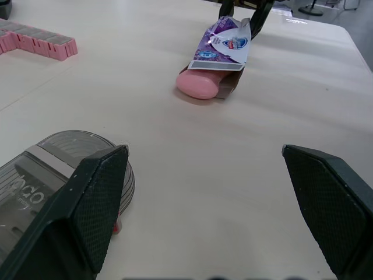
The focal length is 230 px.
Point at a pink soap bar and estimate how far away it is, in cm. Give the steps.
Position in the image: (200, 85)
Edge pixels: (175, 82), (219, 86)
Apparent size = √((219 - 175)² + (86 - 82)²) = 44 px
Actual size ≈ 4.7 cm
Depth = focal length × actual size / apparent size = 230 × 4.7 / 44 = 24.6 cm
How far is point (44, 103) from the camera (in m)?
0.223
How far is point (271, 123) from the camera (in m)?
0.233
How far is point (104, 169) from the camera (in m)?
0.074
